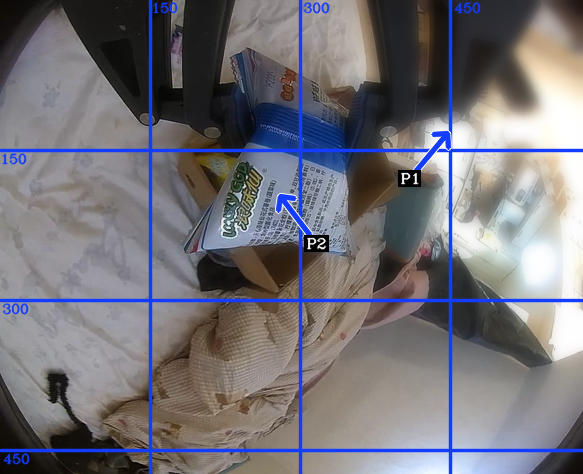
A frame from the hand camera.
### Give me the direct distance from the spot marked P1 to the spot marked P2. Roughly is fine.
2823 millimetres

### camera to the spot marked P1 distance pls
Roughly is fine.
2021 millimetres

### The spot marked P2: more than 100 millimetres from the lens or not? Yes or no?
no

